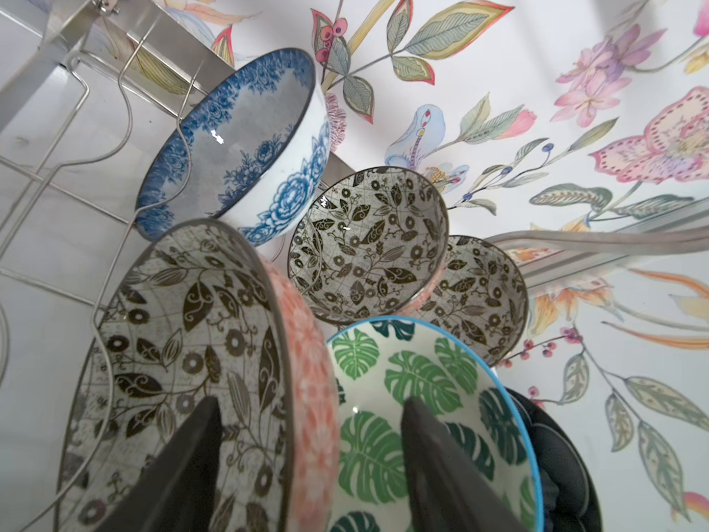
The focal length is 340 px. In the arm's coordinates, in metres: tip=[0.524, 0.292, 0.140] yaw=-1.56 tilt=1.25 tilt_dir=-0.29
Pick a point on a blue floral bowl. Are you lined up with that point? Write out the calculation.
Blue floral bowl: at (256, 131)
Where the gripper would land if lowered straight down: (305, 415)
Offset right in the picture ~ -0.001 m
Offset up in the picture ~ 0.159 m
Picture right, in the arm's axes = (cos(yaw), sin(yaw)) = (cos(-1.56), sin(-1.56)) = (0.011, -1.000)
Picture up, in the arm's axes = (-sin(yaw), cos(yaw)) = (1.000, 0.011)
Move = offset right * picture right + offset up * picture up = -0.001 * (0.011, -1.000) + 0.159 * (1.000, 0.011) = (0.159, 0.003) m
New position = tip + move = (0.524, 0.292) + (0.159, 0.003) = (0.683, 0.295) m
Length of the move = sqrt(0.159**2 + 0.003**2) = 0.159 m
Lined up (within 0.02 m)? 0.159 >= 0.02, so no
